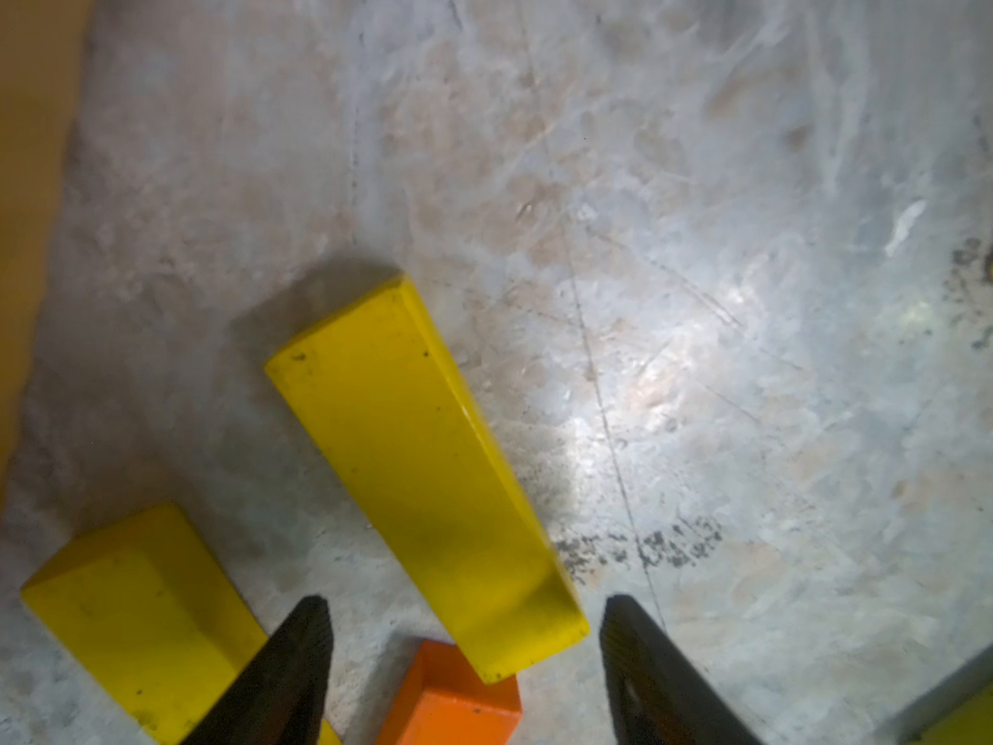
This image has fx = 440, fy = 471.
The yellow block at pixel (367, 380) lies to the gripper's left.
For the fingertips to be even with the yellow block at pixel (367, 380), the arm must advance 0.9 cm.
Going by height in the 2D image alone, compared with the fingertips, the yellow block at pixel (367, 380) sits higher.
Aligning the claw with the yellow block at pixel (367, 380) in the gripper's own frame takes 1.8 cm to the left and 4.9 cm up.
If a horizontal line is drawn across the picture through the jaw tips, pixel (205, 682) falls below it.
